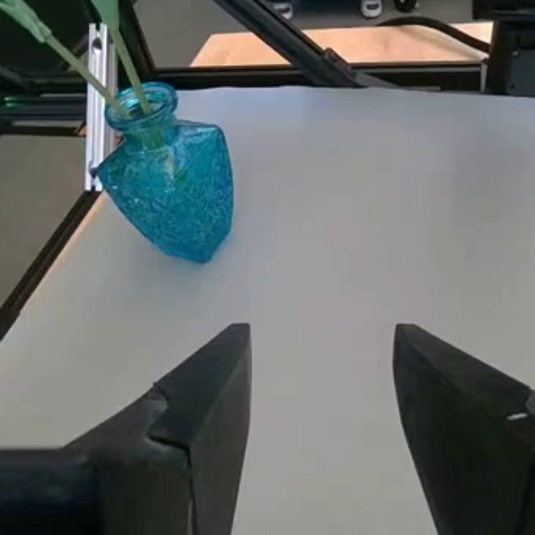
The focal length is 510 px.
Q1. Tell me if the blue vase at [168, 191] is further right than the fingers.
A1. no

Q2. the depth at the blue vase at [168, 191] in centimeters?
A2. 32.5

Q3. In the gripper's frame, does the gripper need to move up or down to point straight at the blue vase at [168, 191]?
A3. down

